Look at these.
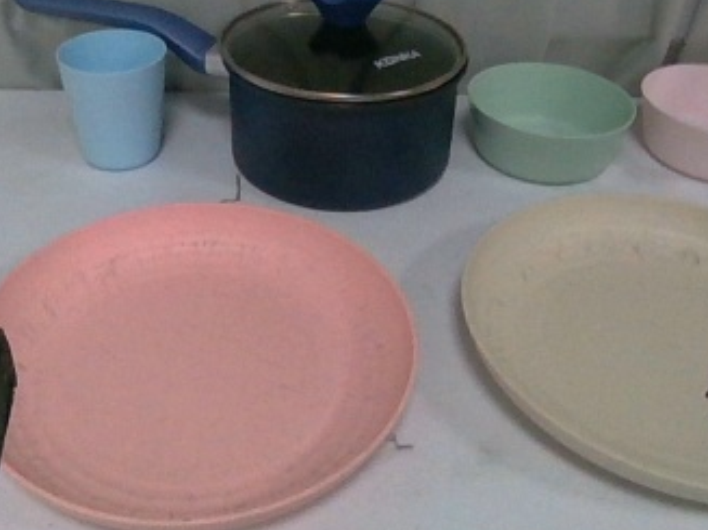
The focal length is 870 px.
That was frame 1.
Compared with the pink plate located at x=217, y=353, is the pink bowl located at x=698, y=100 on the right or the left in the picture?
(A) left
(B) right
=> B
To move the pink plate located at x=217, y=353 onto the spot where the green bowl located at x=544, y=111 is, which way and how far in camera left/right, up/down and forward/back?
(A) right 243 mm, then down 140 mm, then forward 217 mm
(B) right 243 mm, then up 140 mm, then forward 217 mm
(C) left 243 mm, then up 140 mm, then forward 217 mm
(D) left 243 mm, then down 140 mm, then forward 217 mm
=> B
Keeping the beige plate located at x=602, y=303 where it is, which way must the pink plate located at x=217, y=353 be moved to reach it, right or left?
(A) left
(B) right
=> B
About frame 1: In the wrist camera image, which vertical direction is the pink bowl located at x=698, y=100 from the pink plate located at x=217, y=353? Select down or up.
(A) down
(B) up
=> B
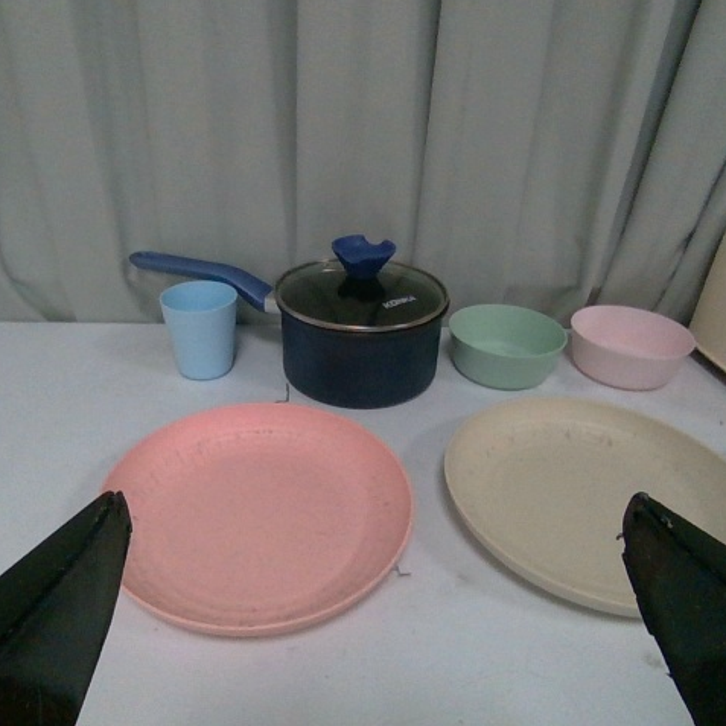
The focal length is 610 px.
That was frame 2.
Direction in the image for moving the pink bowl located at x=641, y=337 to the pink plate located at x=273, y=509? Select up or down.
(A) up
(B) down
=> B
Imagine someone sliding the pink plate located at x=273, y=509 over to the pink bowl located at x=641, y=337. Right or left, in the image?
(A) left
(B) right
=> B
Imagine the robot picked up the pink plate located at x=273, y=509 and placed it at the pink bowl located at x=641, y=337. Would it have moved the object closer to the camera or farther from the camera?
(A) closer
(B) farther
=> B
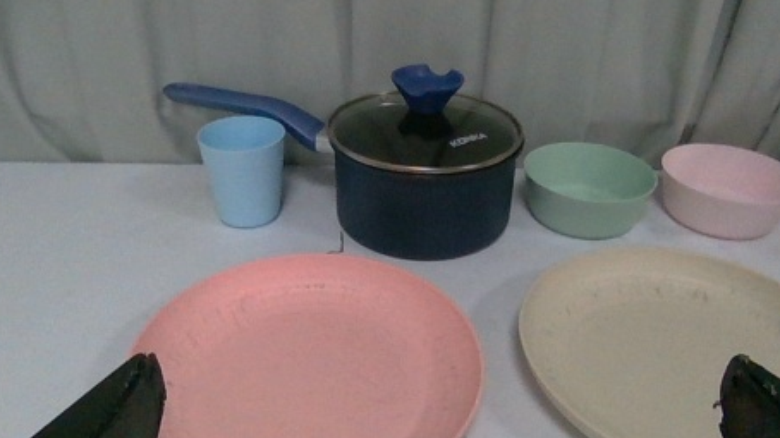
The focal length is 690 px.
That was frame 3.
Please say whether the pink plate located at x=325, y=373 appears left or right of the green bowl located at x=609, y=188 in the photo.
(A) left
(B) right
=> A
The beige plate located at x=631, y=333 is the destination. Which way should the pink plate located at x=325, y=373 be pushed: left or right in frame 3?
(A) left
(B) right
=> B
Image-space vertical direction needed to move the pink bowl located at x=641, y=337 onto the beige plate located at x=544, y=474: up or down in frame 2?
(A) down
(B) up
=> A
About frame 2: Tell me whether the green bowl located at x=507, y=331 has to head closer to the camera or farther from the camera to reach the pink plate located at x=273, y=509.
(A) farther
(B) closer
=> B
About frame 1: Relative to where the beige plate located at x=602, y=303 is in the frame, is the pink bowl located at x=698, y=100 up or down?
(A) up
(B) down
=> A
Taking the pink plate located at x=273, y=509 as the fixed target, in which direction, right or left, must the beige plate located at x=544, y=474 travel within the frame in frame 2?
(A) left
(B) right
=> A
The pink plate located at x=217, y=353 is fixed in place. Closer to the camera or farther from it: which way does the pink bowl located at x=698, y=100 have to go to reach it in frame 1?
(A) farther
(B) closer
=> B
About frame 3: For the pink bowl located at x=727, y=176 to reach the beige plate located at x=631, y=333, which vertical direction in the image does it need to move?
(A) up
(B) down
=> B
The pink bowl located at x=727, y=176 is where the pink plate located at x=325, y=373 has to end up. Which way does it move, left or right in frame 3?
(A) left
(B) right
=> B
